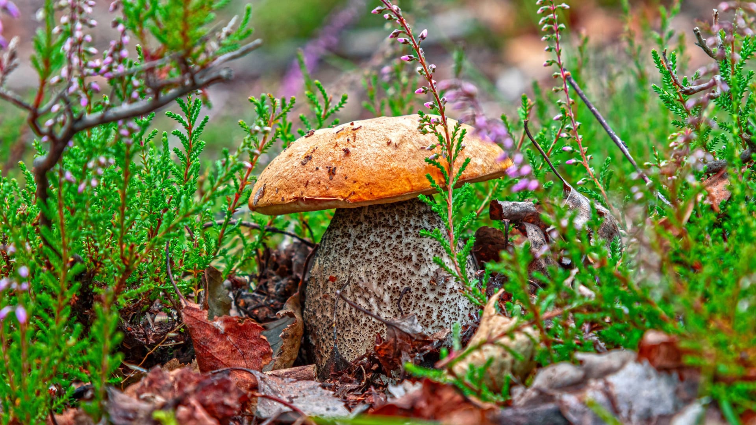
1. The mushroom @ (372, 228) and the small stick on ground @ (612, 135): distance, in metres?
~0.102 m
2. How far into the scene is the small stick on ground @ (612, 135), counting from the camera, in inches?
~9.8 in
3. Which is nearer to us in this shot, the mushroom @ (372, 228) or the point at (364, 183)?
the point at (364, 183)
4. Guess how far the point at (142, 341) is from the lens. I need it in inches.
~9.5 in
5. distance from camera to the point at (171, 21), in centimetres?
~17.8 cm
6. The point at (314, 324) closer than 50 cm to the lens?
yes
